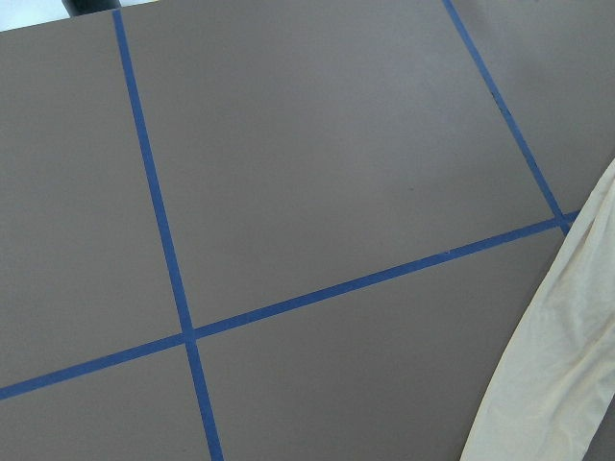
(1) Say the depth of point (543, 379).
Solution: 419 millimetres.
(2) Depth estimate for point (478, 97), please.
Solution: 522 millimetres.
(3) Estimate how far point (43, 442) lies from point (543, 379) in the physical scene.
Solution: 450 millimetres.
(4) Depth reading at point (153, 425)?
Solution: 388 millimetres.
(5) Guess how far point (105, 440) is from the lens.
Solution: 382 millimetres.
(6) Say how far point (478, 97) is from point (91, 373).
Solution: 499 millimetres.
